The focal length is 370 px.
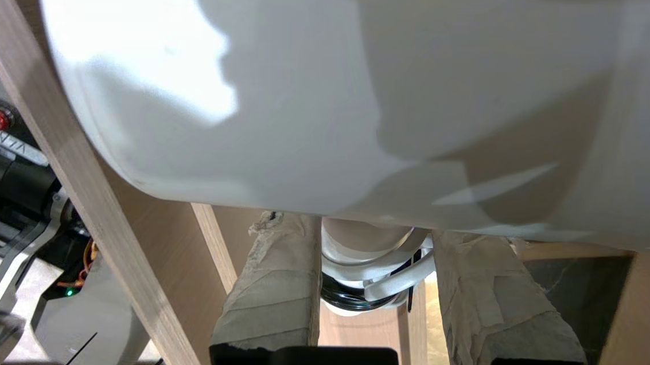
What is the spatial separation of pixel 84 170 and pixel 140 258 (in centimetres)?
7.4

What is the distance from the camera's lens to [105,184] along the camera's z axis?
25.2 centimetres

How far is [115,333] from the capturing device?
63.1 centimetres

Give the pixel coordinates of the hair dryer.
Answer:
(347,99)

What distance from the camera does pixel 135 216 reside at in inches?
10.71

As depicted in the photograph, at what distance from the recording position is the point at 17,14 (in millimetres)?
204

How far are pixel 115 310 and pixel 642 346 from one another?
681 millimetres

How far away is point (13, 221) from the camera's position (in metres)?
0.584

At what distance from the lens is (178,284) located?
0.307 meters

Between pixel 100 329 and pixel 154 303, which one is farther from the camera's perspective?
pixel 100 329

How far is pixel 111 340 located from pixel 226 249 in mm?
445

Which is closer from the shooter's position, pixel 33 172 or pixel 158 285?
pixel 158 285

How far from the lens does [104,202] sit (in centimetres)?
25.3

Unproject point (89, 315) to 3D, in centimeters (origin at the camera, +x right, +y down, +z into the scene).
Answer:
(-38.7, 22.0, 62.2)

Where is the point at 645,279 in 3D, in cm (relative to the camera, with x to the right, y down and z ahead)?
(22.3, 6.7, 24.1)

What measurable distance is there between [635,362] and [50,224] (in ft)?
2.398

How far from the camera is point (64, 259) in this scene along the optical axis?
618 millimetres

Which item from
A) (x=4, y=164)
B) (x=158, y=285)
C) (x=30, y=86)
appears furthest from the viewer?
(x=4, y=164)
